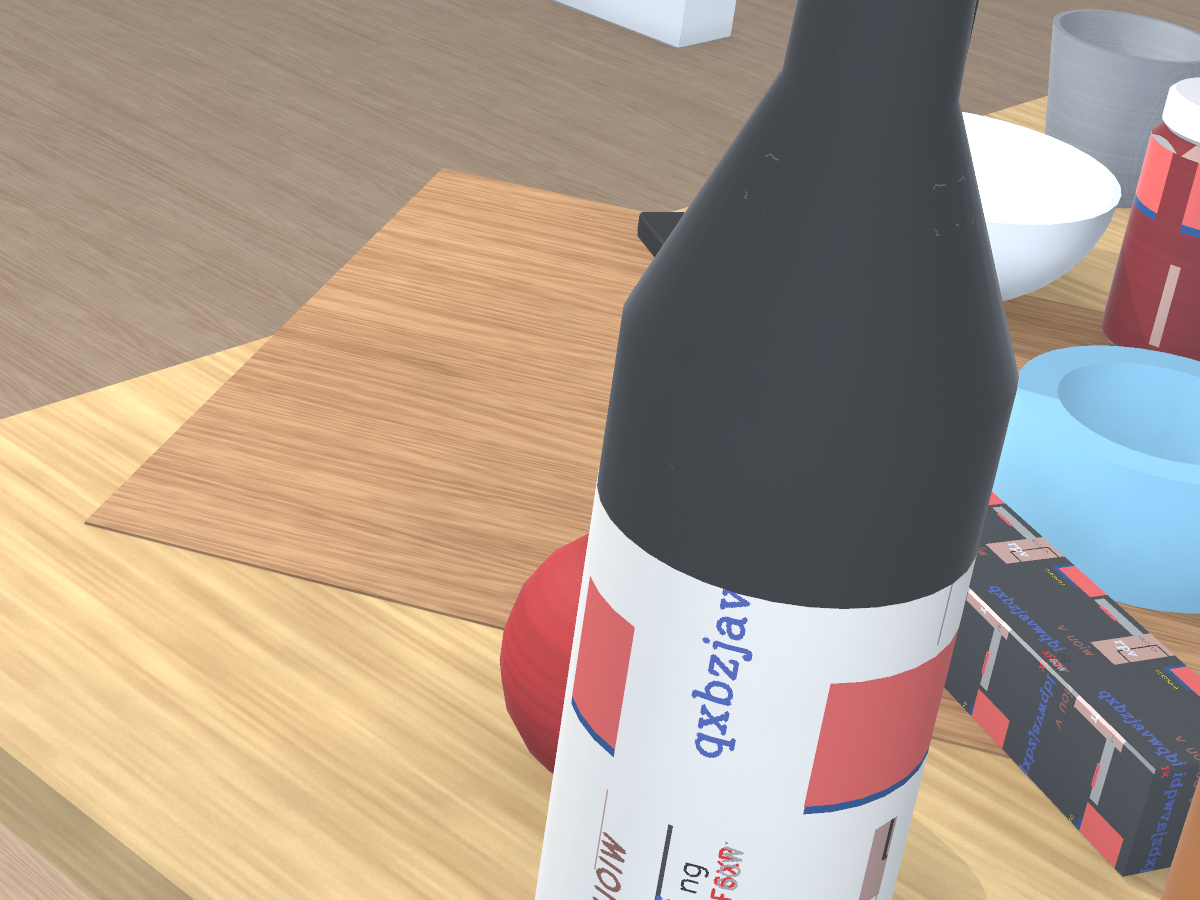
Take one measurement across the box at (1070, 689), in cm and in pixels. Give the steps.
True size ≈ 5.4 cm
Edge pixels: (1005, 751), (1139, 624)
Size in the image = sqrt((1139 - 1005)^2 + (751 - 624)^2) = 185 px
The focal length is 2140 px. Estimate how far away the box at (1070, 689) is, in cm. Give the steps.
Distance from the camera = focal length * true size / size in the image = 2140 * 5.4 / 185 = 62.5 cm
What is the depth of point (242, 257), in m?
2.676
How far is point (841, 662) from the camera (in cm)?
39.7
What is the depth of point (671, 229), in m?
0.922
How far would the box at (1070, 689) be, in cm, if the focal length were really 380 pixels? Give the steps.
Distance from the camera = focal length * true size / size in the image = 380 * 5.4 / 185 = 11.1 cm
